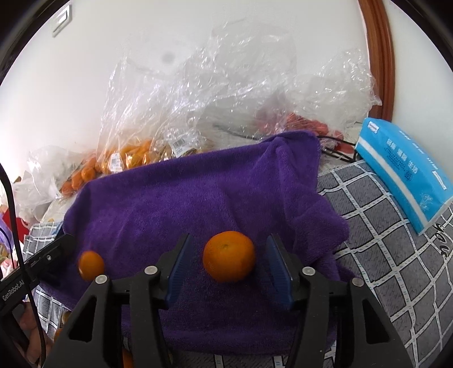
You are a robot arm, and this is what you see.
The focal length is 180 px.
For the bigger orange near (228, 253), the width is 38 millimetres.
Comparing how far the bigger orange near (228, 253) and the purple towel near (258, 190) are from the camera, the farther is the purple towel.
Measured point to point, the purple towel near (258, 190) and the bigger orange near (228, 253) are 93 millimetres apart.
